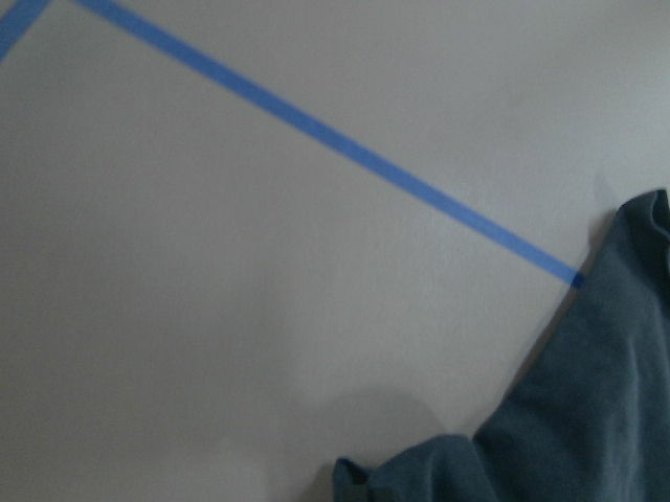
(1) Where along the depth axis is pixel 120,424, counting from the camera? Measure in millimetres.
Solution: 171 mm.
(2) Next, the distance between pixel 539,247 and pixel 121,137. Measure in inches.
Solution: 8.3 in.
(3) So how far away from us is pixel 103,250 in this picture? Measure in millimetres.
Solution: 183 mm.
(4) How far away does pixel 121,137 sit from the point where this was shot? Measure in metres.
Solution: 0.197 m.
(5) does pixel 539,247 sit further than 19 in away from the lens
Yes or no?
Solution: No.
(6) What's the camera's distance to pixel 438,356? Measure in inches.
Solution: 8.8 in.
